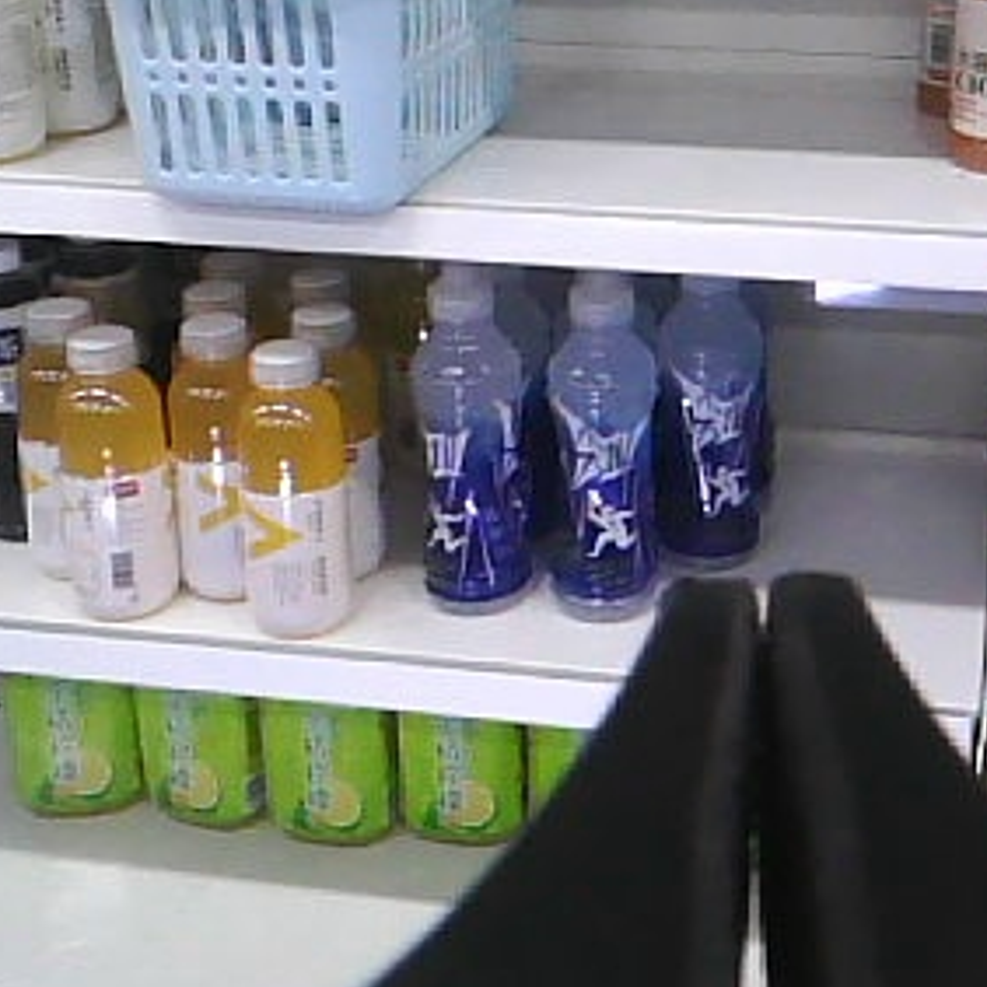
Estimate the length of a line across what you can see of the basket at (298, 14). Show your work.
Physical span ≈ 24.1 cm
Edges: (109, 5), (508, 26)
Span in pixels = √((508 - 109)² + (26 - 5)²) = 400 px
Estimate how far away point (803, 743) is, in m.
0.094
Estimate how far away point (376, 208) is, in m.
0.944
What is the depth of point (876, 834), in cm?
8.3
